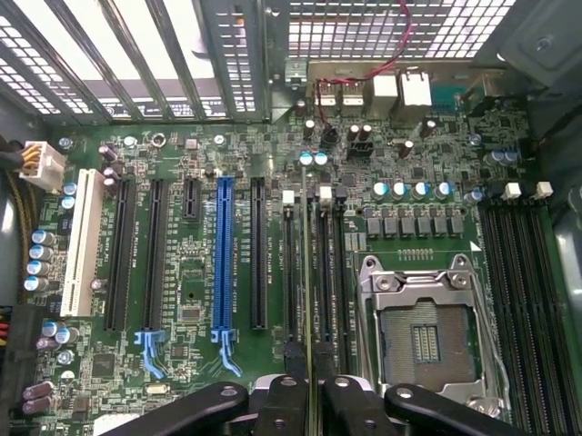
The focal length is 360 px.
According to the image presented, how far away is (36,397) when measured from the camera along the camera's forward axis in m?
0.188

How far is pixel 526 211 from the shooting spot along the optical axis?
0.735 ft

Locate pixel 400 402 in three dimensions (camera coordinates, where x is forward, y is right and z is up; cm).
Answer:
(8.7, 2.7, -4.4)

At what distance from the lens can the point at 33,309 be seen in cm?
19.5

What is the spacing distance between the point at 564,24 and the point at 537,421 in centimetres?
20.6

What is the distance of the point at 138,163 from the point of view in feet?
0.758

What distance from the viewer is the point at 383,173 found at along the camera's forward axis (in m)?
0.233

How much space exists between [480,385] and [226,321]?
5.73 inches

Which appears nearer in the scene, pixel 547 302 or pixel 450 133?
pixel 547 302

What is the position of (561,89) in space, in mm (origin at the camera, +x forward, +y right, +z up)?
(199, 152, 75)

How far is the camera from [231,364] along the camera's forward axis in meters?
0.193

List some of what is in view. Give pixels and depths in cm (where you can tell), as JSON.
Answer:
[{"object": "CPU socket", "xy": [425, 341], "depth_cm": 20.4}, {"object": "ram", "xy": [307, 300]}]

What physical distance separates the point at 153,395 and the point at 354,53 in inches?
8.86

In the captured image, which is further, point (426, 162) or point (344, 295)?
point (426, 162)

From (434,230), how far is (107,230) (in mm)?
202

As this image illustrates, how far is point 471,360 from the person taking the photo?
20.3 cm

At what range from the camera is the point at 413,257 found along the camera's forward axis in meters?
0.219
